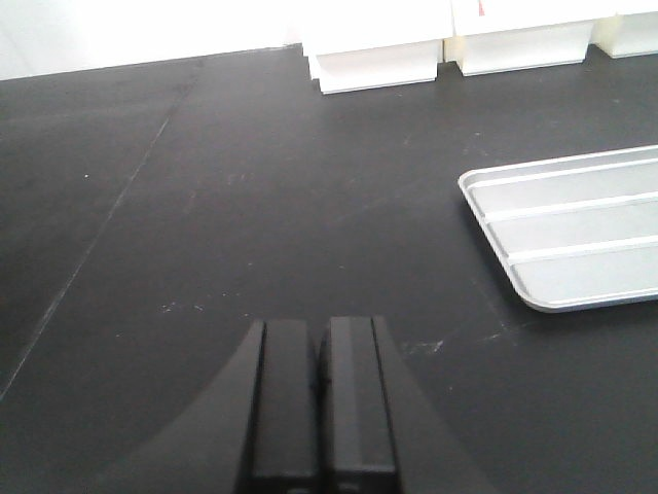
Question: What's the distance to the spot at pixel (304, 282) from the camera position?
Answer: 33.2 centimeters

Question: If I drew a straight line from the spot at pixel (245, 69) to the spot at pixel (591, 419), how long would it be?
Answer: 59.2 centimeters

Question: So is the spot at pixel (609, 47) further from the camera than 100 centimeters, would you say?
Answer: no

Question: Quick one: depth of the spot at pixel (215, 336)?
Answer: 30.5 centimeters

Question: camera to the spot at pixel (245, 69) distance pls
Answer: 68.9 centimeters

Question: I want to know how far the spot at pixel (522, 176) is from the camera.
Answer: 38.4 centimeters

